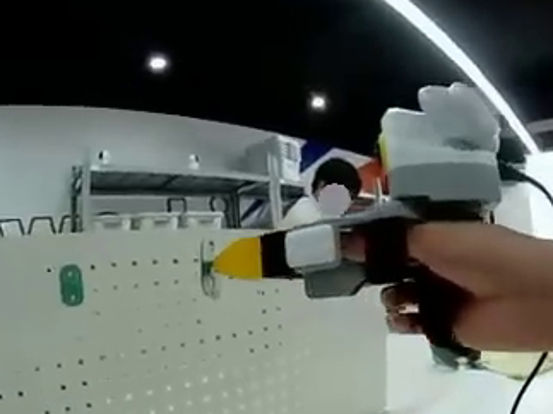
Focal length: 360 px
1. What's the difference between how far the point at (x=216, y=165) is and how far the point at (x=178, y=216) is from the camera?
Approx. 1.01 m
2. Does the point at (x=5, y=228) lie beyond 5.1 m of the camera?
Nope
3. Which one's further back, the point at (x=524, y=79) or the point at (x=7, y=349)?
The point at (x=524, y=79)
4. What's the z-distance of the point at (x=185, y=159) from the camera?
Approx. 3.28 m
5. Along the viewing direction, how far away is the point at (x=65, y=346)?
Approx. 0.32 m
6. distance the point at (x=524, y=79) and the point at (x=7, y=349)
Approx. 4.84 m
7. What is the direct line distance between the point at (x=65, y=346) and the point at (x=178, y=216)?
Approx. 2.20 m
